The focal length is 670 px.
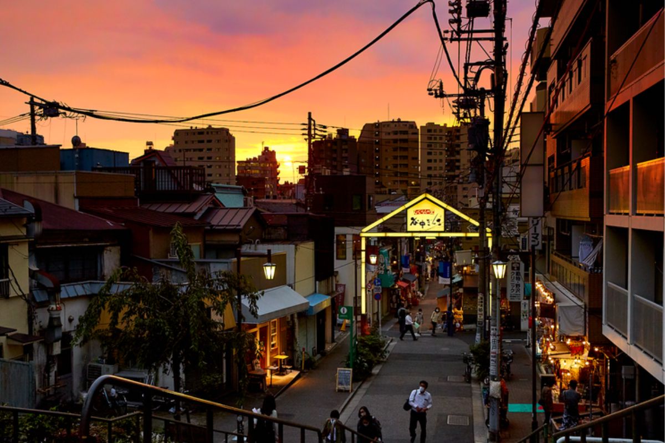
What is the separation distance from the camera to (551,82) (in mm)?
31219

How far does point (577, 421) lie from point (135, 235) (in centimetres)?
1590

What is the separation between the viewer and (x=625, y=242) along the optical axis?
56.0 ft

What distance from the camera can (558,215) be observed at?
26.0 meters

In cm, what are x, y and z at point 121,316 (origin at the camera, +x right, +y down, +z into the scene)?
(-665, 300, 2102)

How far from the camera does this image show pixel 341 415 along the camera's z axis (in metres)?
22.5

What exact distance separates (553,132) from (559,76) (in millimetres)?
3233

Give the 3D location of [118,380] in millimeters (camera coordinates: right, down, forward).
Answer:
(-1409, 1048, 4387)

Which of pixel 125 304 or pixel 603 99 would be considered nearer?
pixel 125 304

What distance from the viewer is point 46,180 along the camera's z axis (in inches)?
1049

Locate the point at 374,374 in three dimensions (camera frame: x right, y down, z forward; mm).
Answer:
(1854, 6764, 29531)

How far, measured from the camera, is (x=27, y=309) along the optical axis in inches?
722

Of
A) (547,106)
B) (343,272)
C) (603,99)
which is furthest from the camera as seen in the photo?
(343,272)

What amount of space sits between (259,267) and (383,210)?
49464 millimetres

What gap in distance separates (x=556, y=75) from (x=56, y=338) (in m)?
23.2

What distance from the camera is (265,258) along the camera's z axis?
92.9ft

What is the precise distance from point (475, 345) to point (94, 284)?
15.4 meters

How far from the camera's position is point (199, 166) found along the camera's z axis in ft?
123

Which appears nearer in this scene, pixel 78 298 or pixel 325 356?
pixel 78 298

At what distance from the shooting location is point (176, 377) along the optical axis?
16188mm

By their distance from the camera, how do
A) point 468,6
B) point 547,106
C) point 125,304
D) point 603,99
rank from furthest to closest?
point 547,106 → point 468,6 → point 603,99 → point 125,304

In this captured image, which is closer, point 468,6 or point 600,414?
point 600,414

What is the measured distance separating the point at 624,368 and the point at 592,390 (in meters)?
4.93
